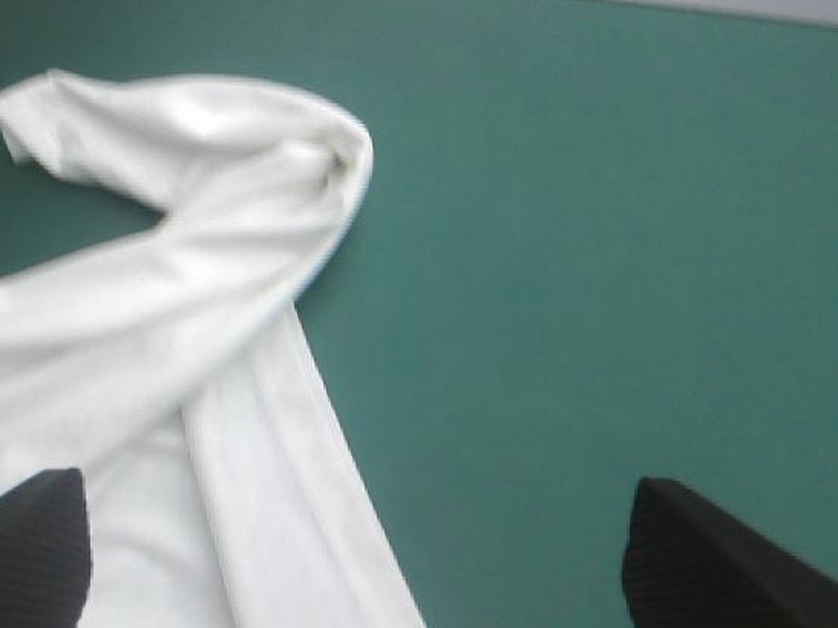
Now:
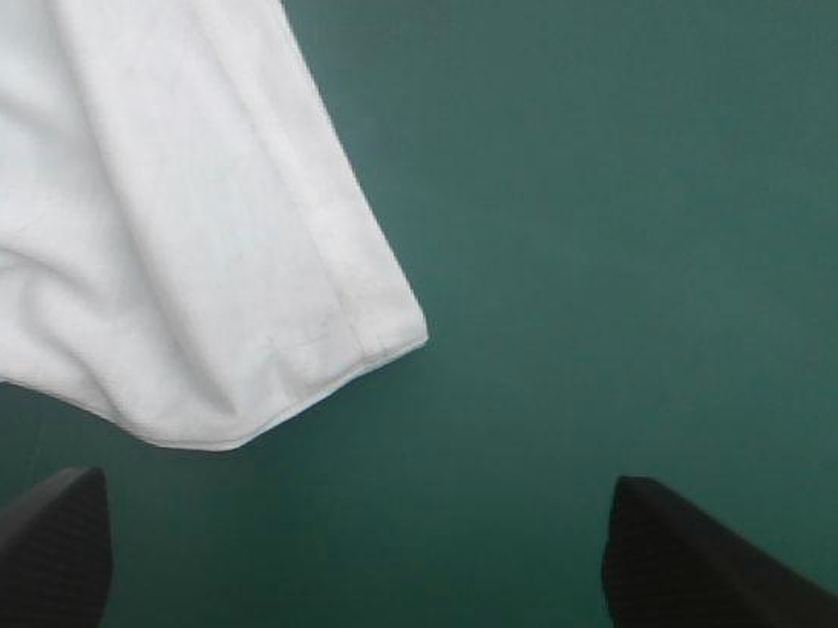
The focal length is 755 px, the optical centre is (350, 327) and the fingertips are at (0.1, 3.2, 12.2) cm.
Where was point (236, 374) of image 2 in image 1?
out of view
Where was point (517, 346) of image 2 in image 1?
out of view
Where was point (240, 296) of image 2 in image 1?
out of view
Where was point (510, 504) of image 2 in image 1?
out of view
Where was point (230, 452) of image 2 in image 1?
out of view
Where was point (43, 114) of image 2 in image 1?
[182, 561]
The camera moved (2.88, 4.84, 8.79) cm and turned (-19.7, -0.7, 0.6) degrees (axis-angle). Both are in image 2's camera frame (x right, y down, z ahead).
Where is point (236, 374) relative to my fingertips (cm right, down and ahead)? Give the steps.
Match in image 1: out of view, so can't triangulate
Estimated depth ≈ 23.9 cm
Right of the camera = (x - centre x) · depth / focal length = (236 - 350) · 23.9 / 755 = -3.6 cm
Down from the camera = (y - centre y) · depth / focal length = (374 - 327) · 23.9 / 755 = 1.5 cm
From the fingertips = (right, down, depth) - fingertips = (-3.6, 1.5, 23.9) - (0.1, 3.2, 12.2) = (-3.7, -1.7, 11.7) cm
Between the fingers? no
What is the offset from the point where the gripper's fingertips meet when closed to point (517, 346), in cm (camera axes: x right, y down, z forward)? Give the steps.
Match in image 1: out of view, so can't triangulate
Estimated depth ≈ 25.1 cm
Right of the camera = (x - centre x) · depth / focal length = (517 - 350) · 25.1 / 755 = 5.6 cm
Down from the camera = (y - centre y) · depth / focal length = (346 - 327) · 25.1 / 755 = 0.6 cm
From the fingertips = (right, down, depth) - fingertips = (5.6, 0.6, 25.1) - (0.1, 3.2, 12.2) = (5.5, -2.6, 12.9) cm
Between the fingers? no
